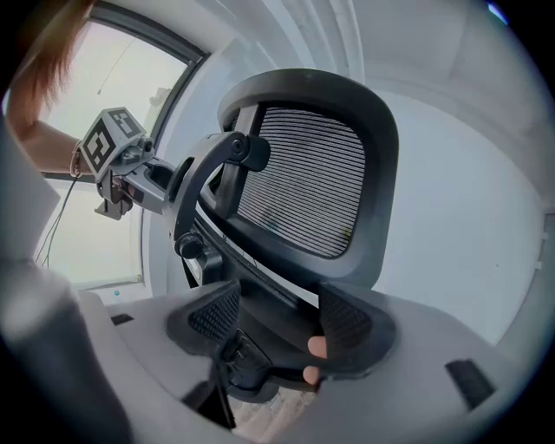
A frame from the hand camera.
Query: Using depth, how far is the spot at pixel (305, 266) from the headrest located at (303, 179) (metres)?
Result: It comes to 0.072 m.
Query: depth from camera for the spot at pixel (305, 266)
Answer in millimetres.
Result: The spot at pixel (305, 266) sits about 96 mm away.
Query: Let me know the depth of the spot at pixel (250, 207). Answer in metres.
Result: 0.121 m or so.
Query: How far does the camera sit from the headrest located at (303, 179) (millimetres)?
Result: 108 mm, roughly.
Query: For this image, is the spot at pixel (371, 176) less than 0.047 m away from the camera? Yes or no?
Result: no
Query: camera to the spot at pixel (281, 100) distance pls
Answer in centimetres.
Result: I'd say 10.2 cm.
